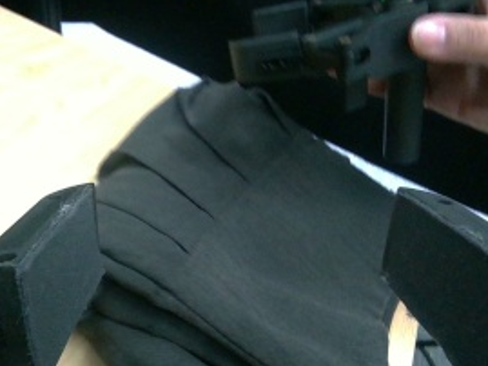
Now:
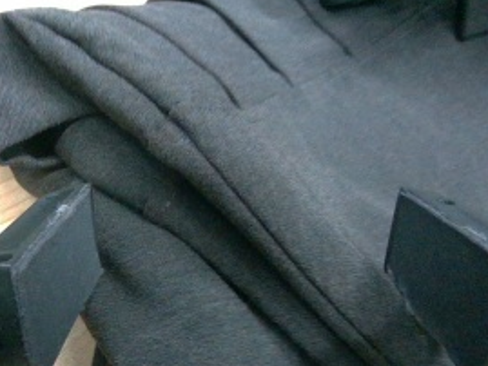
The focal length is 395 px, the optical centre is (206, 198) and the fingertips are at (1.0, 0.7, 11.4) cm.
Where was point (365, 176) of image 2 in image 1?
[268, 268]
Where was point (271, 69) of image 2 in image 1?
[199, 210]
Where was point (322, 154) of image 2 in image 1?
[240, 262]
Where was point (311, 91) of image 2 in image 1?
[226, 217]
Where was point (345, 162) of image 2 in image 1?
[255, 261]
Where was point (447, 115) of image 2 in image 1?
[311, 213]
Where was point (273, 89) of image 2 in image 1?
[203, 226]
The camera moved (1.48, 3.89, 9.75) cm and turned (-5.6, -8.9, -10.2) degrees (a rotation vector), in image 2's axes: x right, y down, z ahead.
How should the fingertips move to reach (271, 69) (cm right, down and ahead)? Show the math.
Same point in image 1: (199, 210)
Lens distortion: small
With the camera's turn undone = (199, 210) rotated by (5.6, 8.9, 10.2) degrees = (262, 175)
Shift in y = 175 - 69 = 106 px
Pixels from centre = 175 - 198 = -23 px
Depth = (focal length · move down - pixels from centre · move ahead) / shift = (395 · 3.89 - (-23) · 9.75) / 106 = (1536.55 - (-224.25)) / 106 = 1760.8 / 106 = 16.6 cm
Right of the camera = (x - centre x) · depth / focal length = (271 - 206) · 16.6 / 395 = 2.7 cm
Down from the camera = (y - centre y) · depth / focal length = (69 - 198) · 16.6 / 395 = -5.4 cm
Offset = (right, down, depth) - fingertips = (2.7, -5.4, 16.6) - (1.0, 0.7, 11.4) = (1.7, -6.1, 5.2) cm
Between the fingers? no
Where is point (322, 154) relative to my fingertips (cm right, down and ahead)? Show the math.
Same point in image 1: (240, 262)
Lens distortion: small
With the camera's turn undone = (240, 262) rotated by (5.6, 8.9, 10.2) degrees = (293, 235)
Shift in y = 235 - 154 = 81 px
Pixels from centre = 235 - 198 = 37 px
Depth = (focal length · move down - pixels from centre · move ahead) / shift = (395 · 3.89 - 37 · 9.75) / 81 = (1536.55 - 360.75) / 81 = 1175.8 / 81 = 14.5 cm
Right of the camera = (x - centre x) · depth / focal length = (322 - 206) · 14.5 / 395 = 4.3 cm
Down from the camera = (y - centre y) · depth / focal length = (154 - 198) · 14.5 / 395 = -1.6 cm
Offset = (right, down, depth) - fingertips = (4.3, -1.6, 14.5) - (1.0, 0.7, 11.4) = (3.3, -2.3, 3.1) cm
Between the fingers? no
